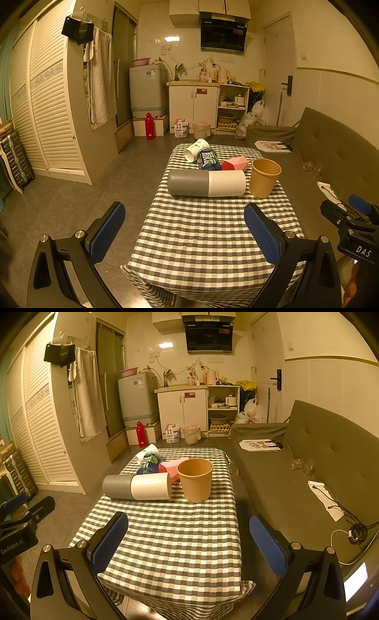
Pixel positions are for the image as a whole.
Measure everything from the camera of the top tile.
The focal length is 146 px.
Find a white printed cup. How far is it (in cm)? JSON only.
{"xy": [195, 149], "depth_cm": 51.4}
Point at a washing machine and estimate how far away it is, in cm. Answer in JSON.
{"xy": [147, 91], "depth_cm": 183.0}
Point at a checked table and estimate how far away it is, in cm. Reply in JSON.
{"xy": [213, 237], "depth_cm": 27.5}
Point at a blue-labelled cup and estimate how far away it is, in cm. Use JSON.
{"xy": [208, 160], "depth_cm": 42.8}
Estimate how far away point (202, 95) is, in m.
1.922
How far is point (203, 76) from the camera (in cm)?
188.5
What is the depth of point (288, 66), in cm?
114.8
